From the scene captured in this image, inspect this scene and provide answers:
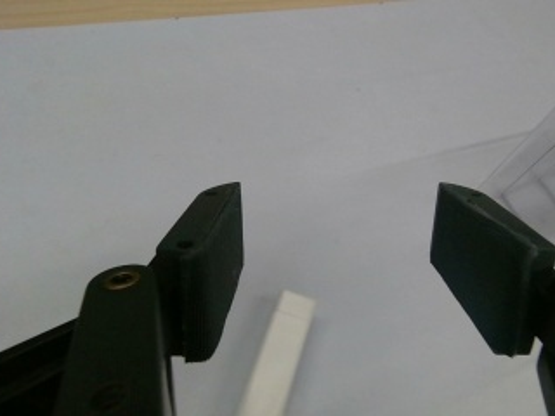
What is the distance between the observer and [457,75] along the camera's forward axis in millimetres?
325

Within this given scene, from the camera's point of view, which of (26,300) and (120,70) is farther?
(120,70)

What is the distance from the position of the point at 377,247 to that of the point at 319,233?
0.121 ft

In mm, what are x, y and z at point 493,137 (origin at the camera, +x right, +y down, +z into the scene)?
(176, -57, 291)

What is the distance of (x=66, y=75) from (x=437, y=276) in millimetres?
281

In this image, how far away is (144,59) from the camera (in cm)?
28.9

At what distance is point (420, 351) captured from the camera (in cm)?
20.1

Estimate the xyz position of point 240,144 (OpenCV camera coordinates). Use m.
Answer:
(-0.025, -0.043, 0.259)

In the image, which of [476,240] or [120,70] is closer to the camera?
[476,240]

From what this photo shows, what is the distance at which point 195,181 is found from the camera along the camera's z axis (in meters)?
0.240

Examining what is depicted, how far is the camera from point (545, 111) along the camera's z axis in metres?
0.315

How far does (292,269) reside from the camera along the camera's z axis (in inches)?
8.56

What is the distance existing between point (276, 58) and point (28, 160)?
18.7cm

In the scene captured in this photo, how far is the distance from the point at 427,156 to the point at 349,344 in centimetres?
15.2

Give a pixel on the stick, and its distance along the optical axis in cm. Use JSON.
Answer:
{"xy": [281, 356], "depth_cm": 18.2}

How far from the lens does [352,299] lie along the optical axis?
0.696ft

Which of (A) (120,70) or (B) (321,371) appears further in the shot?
(A) (120,70)

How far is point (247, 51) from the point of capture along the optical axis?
1.006ft
